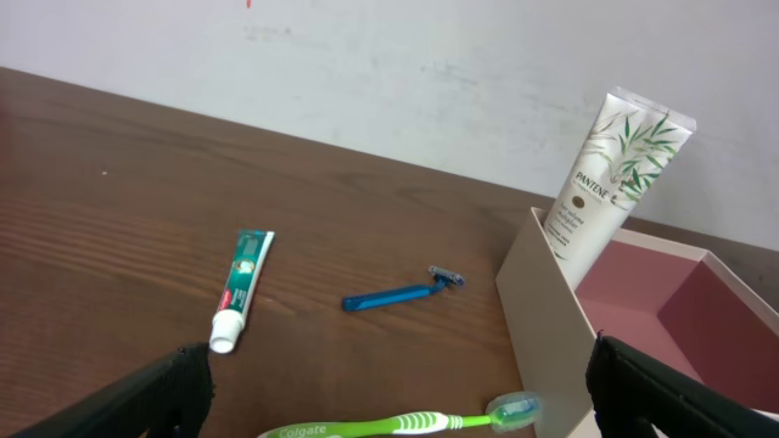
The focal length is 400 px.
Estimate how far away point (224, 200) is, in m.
0.423
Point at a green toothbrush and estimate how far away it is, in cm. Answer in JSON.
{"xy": [513, 414], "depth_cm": 26.8}
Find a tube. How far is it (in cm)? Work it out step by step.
Location: (639, 133)
Endpoints: (551, 244), (656, 104)
Size in pixels = √((656 - 551)² + (244 - 104)²) = 175 px
Actual size ≈ 12.7 cm
Distance = focal length · actual size / size in pixels = 400 · 12.7 / 175 = 29.0 cm
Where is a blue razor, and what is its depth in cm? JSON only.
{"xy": [356, 303], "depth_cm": 33.2}
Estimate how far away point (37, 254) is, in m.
0.303
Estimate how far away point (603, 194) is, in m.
0.297
